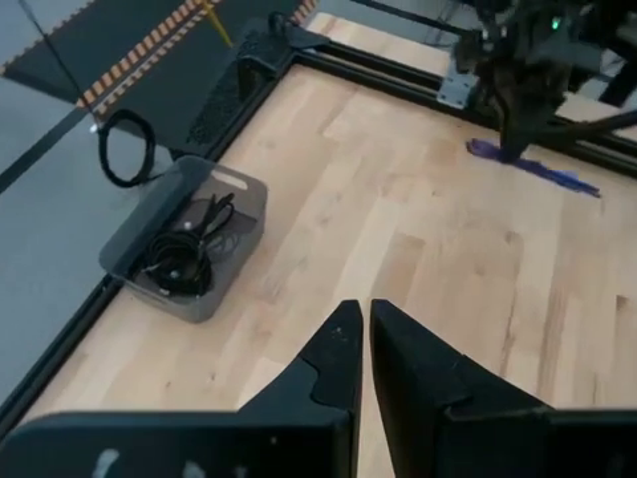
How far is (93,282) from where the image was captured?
4.873 ft

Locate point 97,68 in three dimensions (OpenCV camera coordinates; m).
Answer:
(-1.036, -0.801, 2.029)

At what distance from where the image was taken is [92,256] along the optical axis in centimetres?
153.6

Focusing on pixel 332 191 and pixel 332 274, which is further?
pixel 332 191

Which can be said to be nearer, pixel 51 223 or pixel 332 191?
pixel 332 191

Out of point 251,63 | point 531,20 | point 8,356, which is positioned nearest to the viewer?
point 531,20

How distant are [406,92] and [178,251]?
1.652ft

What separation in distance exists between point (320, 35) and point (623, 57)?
25.04 inches

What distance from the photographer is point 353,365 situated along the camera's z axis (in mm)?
69

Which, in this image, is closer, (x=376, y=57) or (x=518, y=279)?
(x=518, y=279)

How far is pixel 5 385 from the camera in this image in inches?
51.08

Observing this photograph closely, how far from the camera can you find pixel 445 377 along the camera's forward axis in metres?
0.063

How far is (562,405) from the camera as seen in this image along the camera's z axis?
0.519 metres

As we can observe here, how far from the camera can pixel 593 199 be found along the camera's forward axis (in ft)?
2.293

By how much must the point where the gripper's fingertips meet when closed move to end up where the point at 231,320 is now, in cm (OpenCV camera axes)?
(-12.3, 8.4, 44.3)

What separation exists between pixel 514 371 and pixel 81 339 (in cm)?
54.0

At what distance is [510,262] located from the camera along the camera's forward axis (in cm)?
62.5

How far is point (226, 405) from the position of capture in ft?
1.632

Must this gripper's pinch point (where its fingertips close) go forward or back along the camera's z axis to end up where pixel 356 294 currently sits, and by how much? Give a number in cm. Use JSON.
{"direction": "forward", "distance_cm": 47.4}

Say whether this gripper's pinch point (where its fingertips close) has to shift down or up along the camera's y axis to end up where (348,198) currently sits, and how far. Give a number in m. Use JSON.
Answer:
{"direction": "up", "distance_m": 0.083}

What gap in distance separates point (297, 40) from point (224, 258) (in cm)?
48.4

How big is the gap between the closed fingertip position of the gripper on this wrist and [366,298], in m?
0.478

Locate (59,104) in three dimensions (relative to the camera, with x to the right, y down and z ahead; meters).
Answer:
(-1.140, -0.593, 1.902)

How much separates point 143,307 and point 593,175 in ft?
2.445

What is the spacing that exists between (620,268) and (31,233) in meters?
1.767

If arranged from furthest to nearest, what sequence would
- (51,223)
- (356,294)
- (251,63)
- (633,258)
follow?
1. (51,223)
2. (251,63)
3. (633,258)
4. (356,294)

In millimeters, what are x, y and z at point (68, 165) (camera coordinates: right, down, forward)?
(-1002, -295, 1734)
